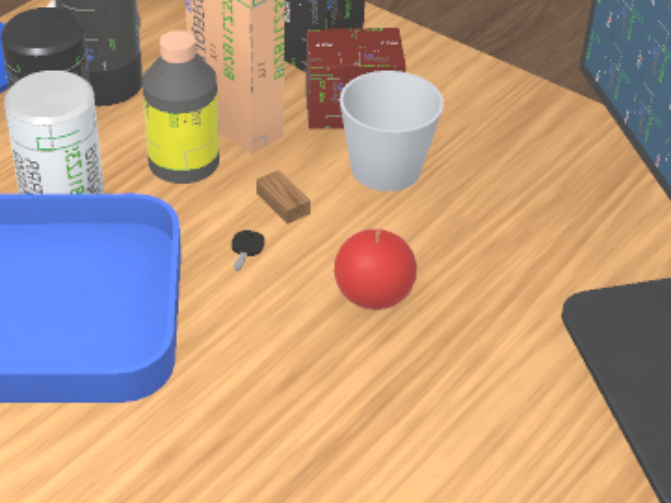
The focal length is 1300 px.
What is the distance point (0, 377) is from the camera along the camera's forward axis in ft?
3.05

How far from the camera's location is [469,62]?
1.29 metres

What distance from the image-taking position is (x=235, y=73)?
3.699ft

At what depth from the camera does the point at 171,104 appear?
3.543 ft

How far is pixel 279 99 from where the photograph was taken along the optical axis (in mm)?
1158

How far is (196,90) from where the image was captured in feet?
3.54

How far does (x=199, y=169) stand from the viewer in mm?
1135
